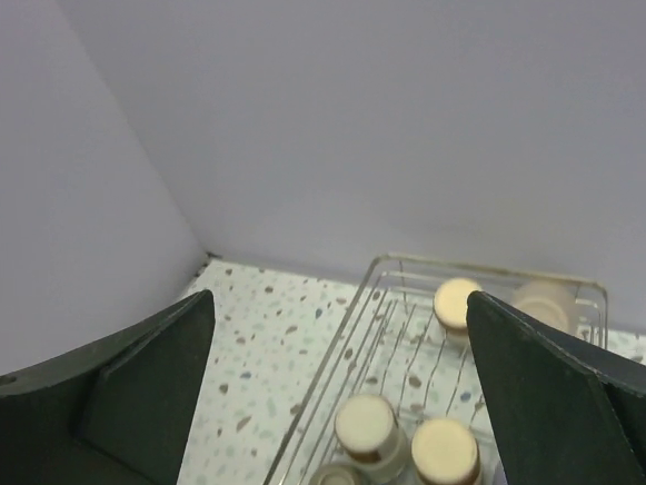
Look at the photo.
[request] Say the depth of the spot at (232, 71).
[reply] 596 millimeters
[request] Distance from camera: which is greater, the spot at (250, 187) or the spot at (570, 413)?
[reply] the spot at (250, 187)
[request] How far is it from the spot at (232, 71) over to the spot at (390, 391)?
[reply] 488 millimeters
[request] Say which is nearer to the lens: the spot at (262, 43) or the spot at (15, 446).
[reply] the spot at (15, 446)
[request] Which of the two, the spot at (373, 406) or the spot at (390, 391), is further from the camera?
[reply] the spot at (390, 391)
